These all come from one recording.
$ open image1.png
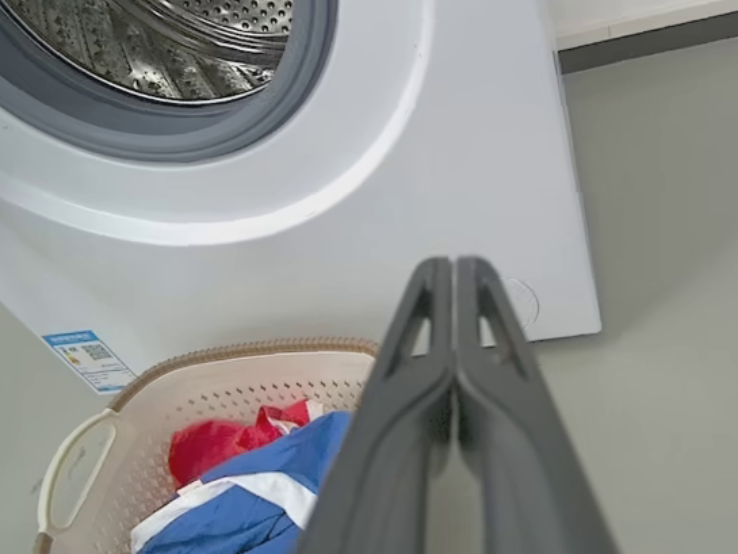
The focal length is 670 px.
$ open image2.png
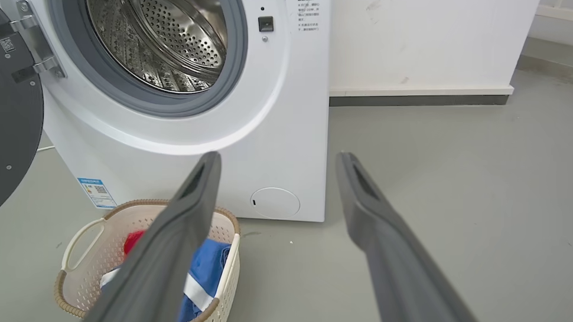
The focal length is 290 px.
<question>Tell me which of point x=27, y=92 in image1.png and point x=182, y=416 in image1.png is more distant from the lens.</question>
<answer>point x=182, y=416 in image1.png</answer>
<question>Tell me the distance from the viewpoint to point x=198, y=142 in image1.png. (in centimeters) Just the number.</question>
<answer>57.6</answer>
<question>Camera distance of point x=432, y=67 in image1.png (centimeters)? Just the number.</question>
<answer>47.1</answer>
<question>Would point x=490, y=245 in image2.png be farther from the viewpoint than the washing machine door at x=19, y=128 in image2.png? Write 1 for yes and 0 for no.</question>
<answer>1</answer>
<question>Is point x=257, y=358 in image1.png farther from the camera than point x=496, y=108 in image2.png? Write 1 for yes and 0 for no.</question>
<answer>0</answer>
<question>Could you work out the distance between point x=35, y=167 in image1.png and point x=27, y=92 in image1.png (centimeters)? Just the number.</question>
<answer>7.3</answer>
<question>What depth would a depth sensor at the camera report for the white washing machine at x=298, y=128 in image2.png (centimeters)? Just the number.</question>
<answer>52.2</answer>
